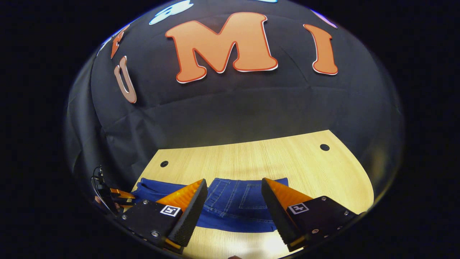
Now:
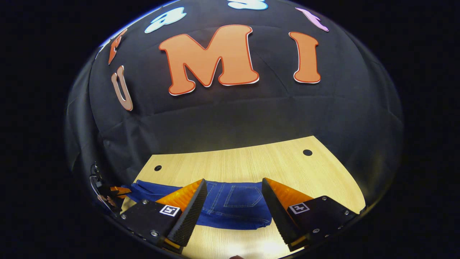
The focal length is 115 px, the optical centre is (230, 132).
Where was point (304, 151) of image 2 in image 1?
[322, 146]
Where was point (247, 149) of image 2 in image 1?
[261, 143]
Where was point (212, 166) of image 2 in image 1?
[223, 161]
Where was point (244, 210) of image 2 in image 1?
[262, 211]
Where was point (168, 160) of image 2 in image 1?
[175, 155]
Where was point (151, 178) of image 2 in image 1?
[157, 175]
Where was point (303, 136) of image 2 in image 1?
[319, 130]
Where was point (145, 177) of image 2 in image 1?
[150, 175]
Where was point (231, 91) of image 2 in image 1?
[246, 79]
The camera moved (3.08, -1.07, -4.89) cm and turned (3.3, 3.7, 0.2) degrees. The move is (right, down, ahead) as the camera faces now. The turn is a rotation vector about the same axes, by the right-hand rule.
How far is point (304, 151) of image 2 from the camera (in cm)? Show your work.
Match in image 1: (322, 146)
Lens distortion: too large to triangulate
Depth: about 51.8 cm
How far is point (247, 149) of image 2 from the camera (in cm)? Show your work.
Match in image 1: (261, 143)
Lens distortion: small
Without the rotation = (261, 143) rotated by (-3.3, -3.7, -0.2) degrees = (253, 149)
Parallax in x = 253 - 247 = 6 px, too small to triangulate
Depth: about 63.4 cm
